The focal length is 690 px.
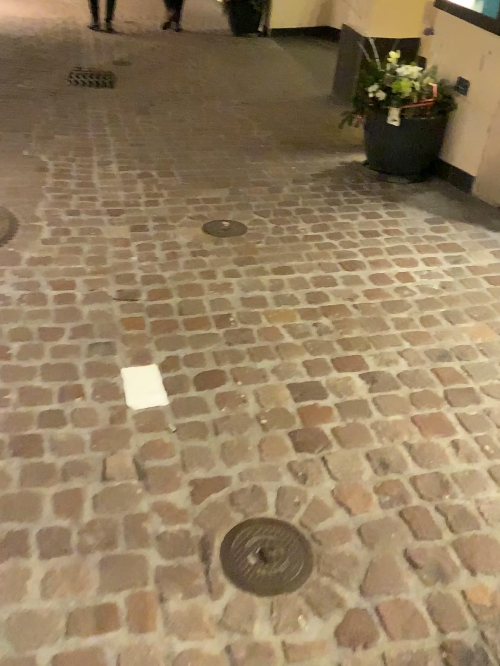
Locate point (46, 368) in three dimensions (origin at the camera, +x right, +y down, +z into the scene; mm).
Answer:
(-619, 107, 2080)

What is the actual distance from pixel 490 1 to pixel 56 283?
2.43 metres

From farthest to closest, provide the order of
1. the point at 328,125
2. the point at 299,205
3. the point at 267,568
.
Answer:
1. the point at 328,125
2. the point at 299,205
3. the point at 267,568

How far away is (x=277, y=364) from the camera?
216cm

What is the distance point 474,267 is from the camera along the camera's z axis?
9.26 ft

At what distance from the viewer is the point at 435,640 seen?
1.37 meters

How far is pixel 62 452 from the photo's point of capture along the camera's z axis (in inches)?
69.6

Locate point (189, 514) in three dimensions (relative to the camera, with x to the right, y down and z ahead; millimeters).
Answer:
(-144, 427, 1637)

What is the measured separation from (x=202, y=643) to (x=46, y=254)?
71.8 inches

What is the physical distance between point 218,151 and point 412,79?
46.9 inches

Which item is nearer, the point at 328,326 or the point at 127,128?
the point at 328,326

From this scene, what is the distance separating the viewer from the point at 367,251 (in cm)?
293

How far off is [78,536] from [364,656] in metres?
0.65

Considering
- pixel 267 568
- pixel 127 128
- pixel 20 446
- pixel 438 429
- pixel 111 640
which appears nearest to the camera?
pixel 111 640

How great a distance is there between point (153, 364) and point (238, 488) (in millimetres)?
577

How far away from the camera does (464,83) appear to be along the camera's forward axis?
11.4ft

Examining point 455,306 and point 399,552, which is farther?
point 455,306

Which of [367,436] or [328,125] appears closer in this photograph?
[367,436]

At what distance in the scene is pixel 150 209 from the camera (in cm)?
325

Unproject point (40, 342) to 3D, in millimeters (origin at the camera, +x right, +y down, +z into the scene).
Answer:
(-675, 30, 2194)

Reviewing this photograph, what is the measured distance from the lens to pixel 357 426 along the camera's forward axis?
6.30ft

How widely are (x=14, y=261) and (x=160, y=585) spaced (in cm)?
164

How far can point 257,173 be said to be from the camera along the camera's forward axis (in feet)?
12.4
